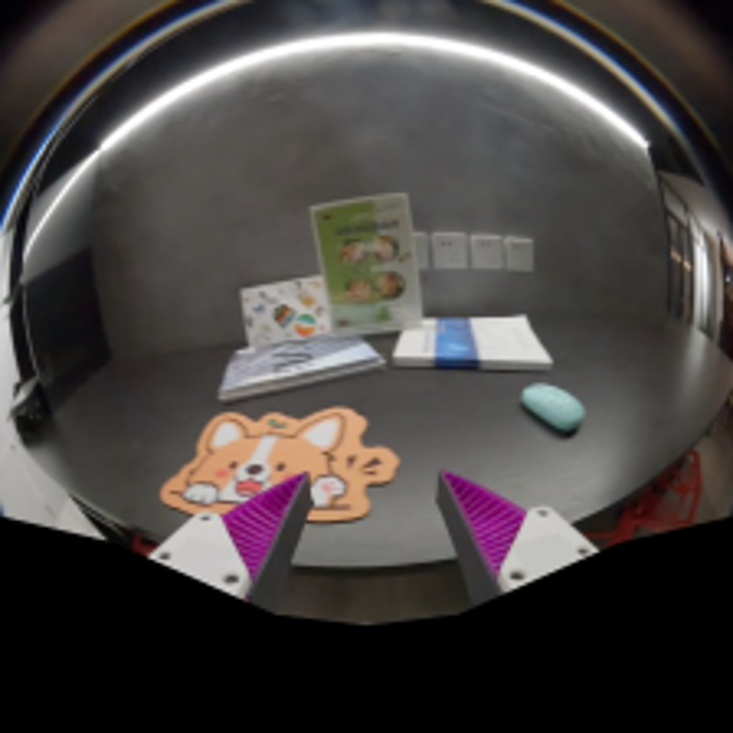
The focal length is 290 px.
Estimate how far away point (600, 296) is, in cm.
67.2
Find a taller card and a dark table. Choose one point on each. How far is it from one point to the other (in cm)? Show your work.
Taller card: at (368, 260), depth: about 59.4 cm
Dark table: at (492, 443), depth: about 31.1 cm
Offset in the image plane: about 35.5 cm
Depth offset = 59.4 - 31.1 = 28.3 cm
Distance = sqrt(offset in the image plane^2 + depth offset^2) = sqrt(35.5^2 + 28.3^2) = 45.4 cm
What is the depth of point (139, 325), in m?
0.730
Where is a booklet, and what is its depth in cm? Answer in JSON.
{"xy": [476, 341], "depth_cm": 53.8}
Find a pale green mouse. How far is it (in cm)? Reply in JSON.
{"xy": [554, 407], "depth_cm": 31.4}
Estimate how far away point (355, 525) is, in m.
0.233
